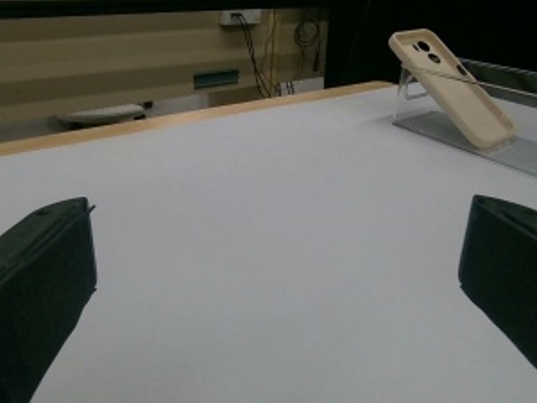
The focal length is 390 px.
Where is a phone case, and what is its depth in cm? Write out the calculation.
Pixel: (475, 113)
Endpoints: (403, 32), (500, 142)
Apparent size = sqrt((500 - 403)**2 + (142 - 32)**2) = 147 px
True size ~ 17.2 cm
Depth = focal length * true size / apparent size = 390 * 17.2 / 147 = 45.6 cm
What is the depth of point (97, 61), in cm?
137.0
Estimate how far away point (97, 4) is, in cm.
101.1
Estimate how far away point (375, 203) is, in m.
0.319
